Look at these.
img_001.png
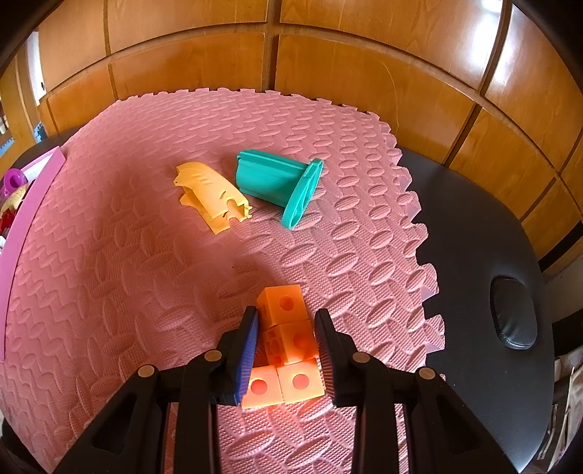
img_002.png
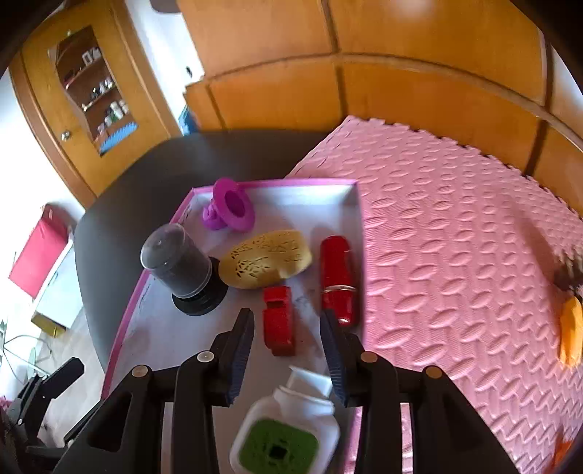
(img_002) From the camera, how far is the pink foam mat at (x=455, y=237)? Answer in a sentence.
The z-distance from the camera to the pink foam mat at (x=455, y=237) is 17.2 cm.

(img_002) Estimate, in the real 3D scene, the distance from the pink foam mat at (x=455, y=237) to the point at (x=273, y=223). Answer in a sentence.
The direct distance between the pink foam mat at (x=455, y=237) and the point at (x=273, y=223) works out to 18.4 cm.

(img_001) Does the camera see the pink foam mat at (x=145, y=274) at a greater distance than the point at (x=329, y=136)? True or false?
False

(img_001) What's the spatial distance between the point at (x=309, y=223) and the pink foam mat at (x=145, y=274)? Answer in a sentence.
The pink foam mat at (x=145, y=274) lies at a distance from the point at (x=309, y=223) of about 12.6 cm.

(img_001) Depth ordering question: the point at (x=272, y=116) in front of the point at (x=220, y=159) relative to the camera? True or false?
False

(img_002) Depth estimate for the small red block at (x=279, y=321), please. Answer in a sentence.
From where the picture was taken, the small red block at (x=279, y=321) is about 13.1 cm away.

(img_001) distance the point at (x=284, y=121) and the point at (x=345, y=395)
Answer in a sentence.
A straight line from the point at (x=284, y=121) to the point at (x=345, y=395) would be 29.5 cm long.

